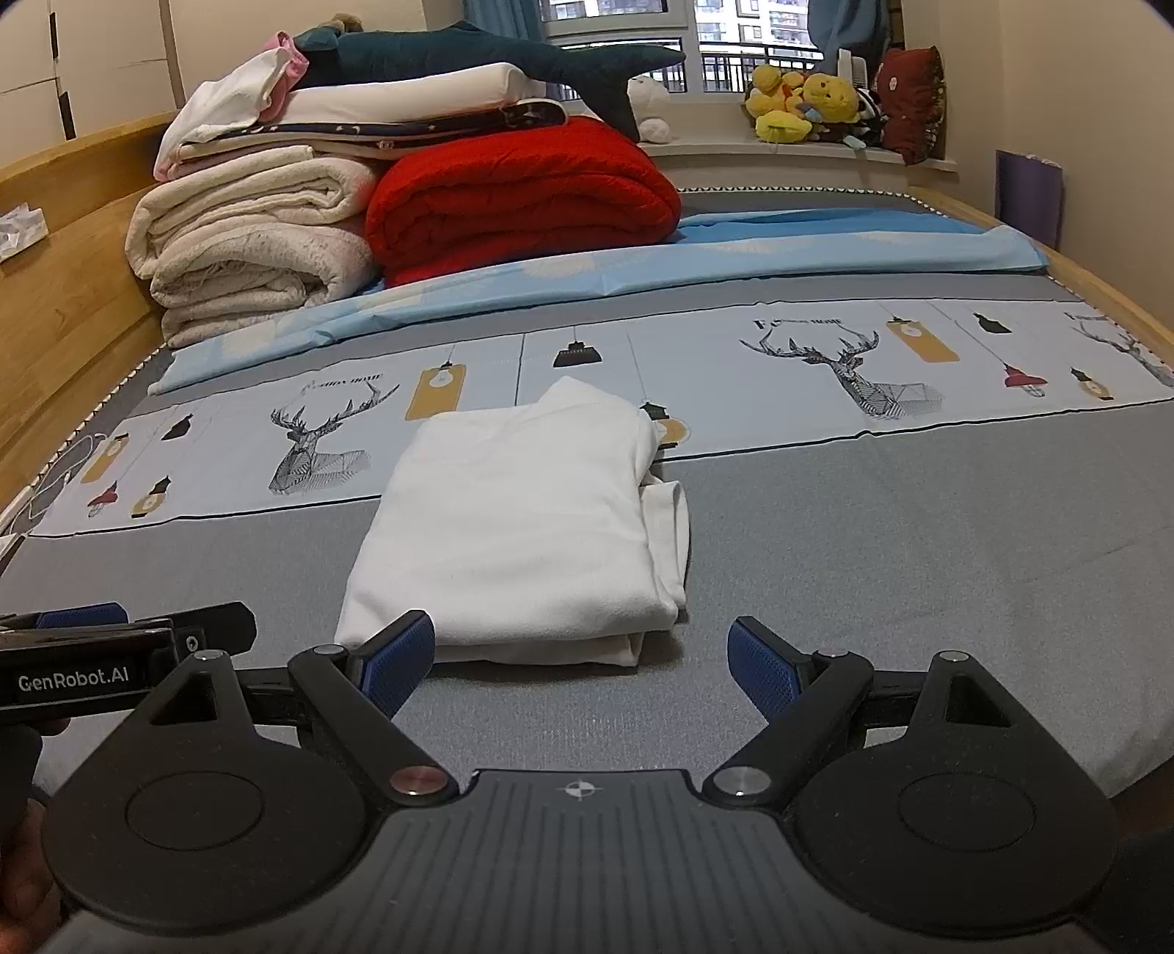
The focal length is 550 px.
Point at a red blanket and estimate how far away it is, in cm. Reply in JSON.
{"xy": [503, 197], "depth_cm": 85.1}
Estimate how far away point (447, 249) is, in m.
0.92
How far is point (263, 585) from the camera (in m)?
0.41
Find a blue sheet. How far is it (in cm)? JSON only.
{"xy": [813, 246], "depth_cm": 82.4}
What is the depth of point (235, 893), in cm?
3.3
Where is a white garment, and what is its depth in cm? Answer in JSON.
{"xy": [527, 528], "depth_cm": 35.5}
